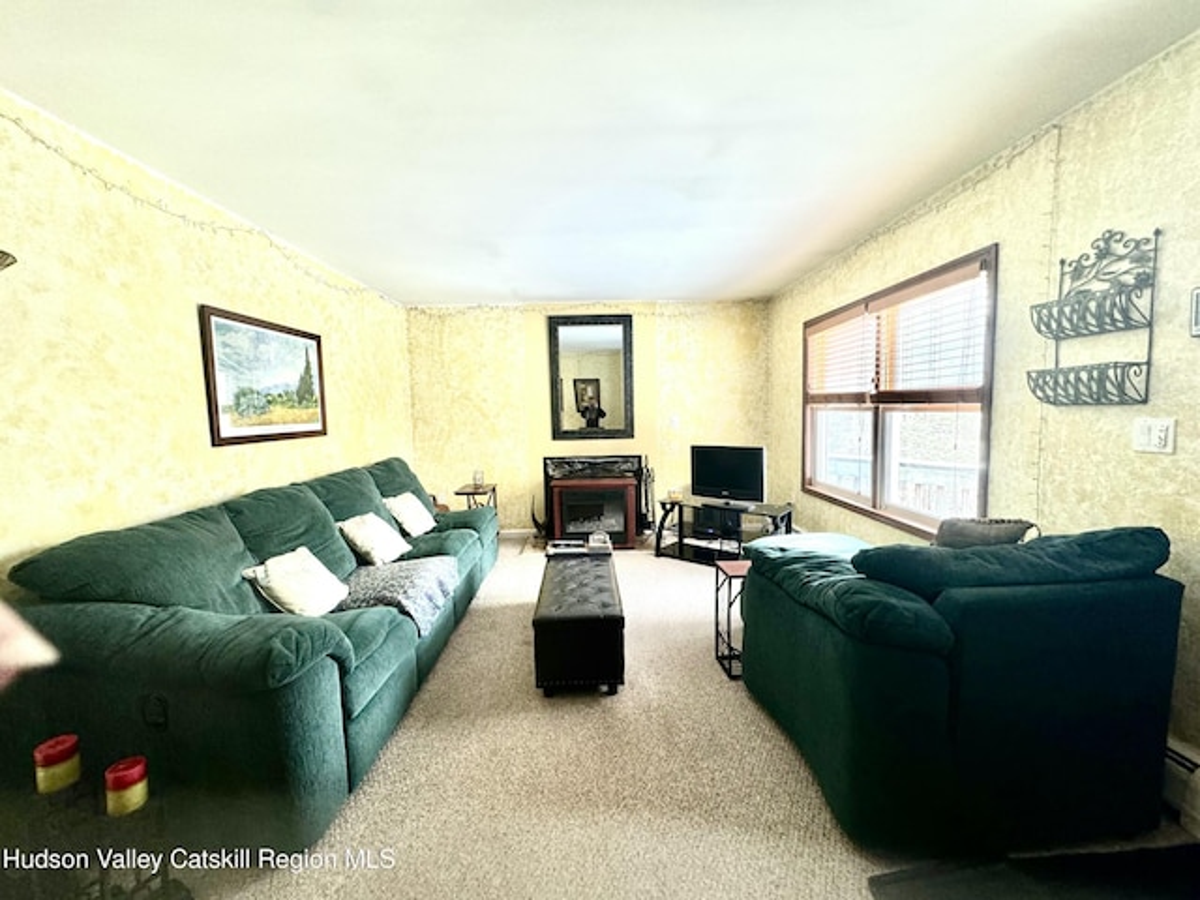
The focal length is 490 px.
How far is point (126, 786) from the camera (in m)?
1.32
